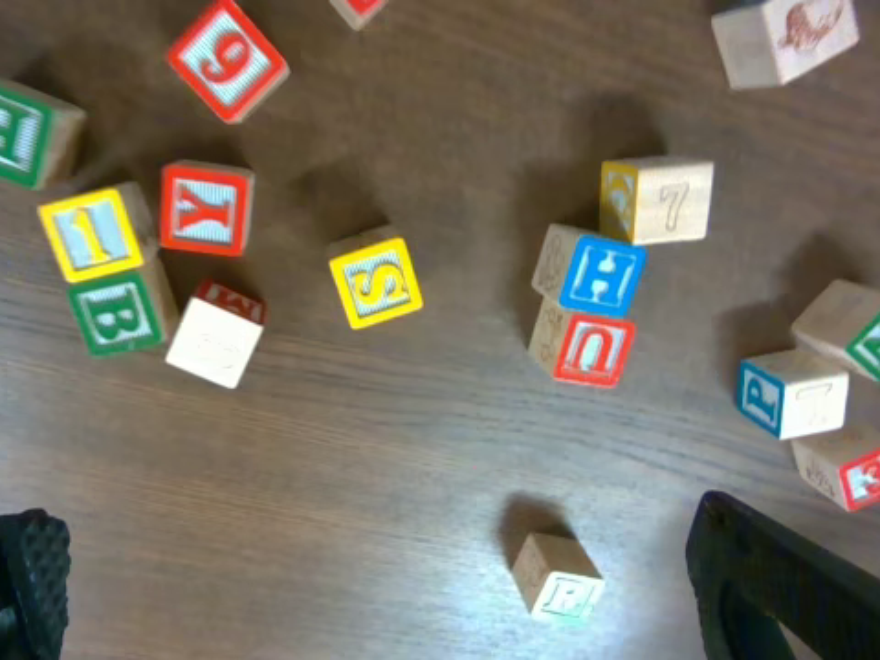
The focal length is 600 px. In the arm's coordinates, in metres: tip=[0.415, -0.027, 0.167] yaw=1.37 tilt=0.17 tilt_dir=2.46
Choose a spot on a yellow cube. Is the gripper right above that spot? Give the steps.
Yellow cube: pixel (373, 274)
Where the gripper would land: (327, 285)
Gap right in the image ≈ 0.017 m
Gap up in the image ≈ 0.012 m
Image right, in the arm's axes = (cos(yaw), sin(yaw)) = (cos(1.37), sin(1.37)) = (0.199, 0.980)
Image up, in the arm's axes = (-sin(yaw), cos(yaw)) = (-0.980, 0.199)
Move = gap right × image right + gap up × image up = 0.017 × (0.199, 0.980) + 0.012 × (-0.980, 0.199) = (-0.008, 0.019) m
Target = tip + move = (0.415, -0.027) + (-0.008, 0.019) = (0.407, -0.008) m
Distance to move = √((-0.008)² + 0.019²) = 0.021 m
Lined up (within 0.02 m)? 0.021 ≥ 0.02, so no
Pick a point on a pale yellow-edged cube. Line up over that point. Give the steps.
Pale yellow-edged cube: pixel (655, 189)
Where the gripper would land: (327, 285)
Gap right in the image ≈ 0.127 m
Gap up in the image ≈ 0.044 m
Image right, in the arm's axes = (cos(yaw), sin(yaw)) = (cos(1.37), sin(1.37)) = (0.199, 0.980)
Image up, in the arm's axes = (-sin(yaw), cos(yaw)) = (-0.980, 0.199)
Move = gap right × image right + gap up × image up = 0.127 × (0.199, 0.980) + 0.044 × (-0.980, 0.199) = (-0.018, 0.133) m
Target = tip + move = (0.415, -0.027) + (-0.018, 0.133) = (0.397, 0.106) m
Distance to move = √((-0.018)² + 0.133²) = 0.134 m
Lined up to begin with (within 0.02 m)? 0.134 ≥ 0.02, so no
